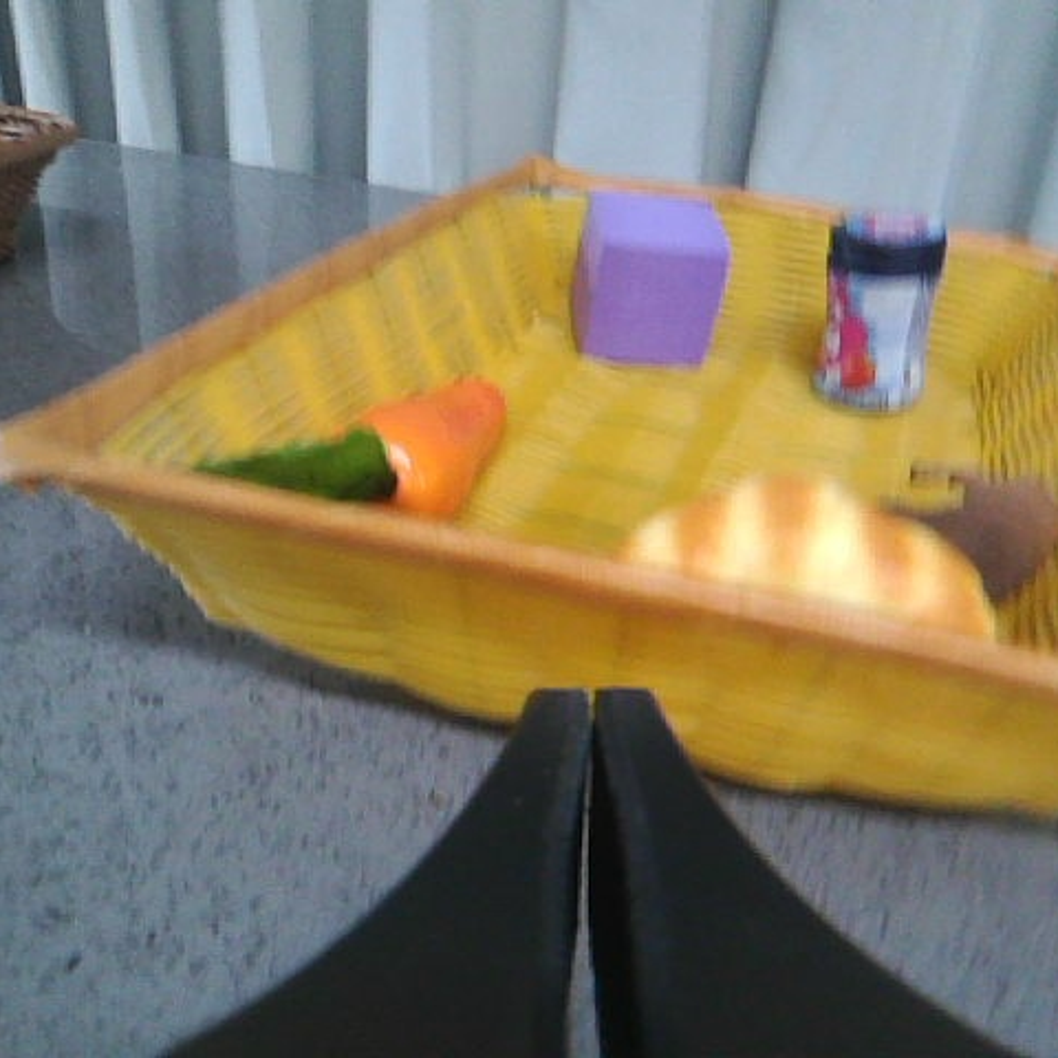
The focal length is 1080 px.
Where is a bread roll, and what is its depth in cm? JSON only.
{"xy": [787, 534], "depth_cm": 28.4}
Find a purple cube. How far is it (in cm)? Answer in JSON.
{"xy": [651, 265], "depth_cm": 46.8}
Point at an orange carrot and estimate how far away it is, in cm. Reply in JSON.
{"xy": [441, 435], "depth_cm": 34.4}
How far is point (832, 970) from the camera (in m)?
0.063
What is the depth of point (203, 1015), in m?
0.216
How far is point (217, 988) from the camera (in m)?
0.222
